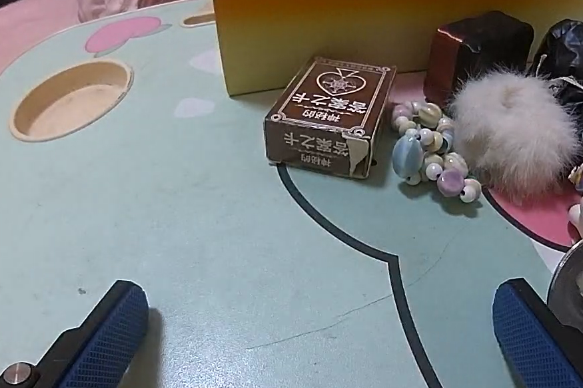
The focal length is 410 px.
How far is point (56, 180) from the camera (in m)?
0.150
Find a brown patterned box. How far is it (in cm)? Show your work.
Location: (323, 124)
Edge pixels: (276, 102), (380, 125)
Size in the image = sqrt((380 - 276)^2 + (125 - 102)^2) = 107 px
True size ≈ 4.0 cm
Distance = focal length * true size / size in the image = 410 * 4.0 / 107 = 15.3 cm
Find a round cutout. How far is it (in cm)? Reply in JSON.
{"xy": [75, 96], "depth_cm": 20.6}
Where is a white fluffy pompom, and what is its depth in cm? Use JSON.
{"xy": [516, 136], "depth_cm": 13.1}
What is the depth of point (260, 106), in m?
0.186
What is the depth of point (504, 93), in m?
0.146
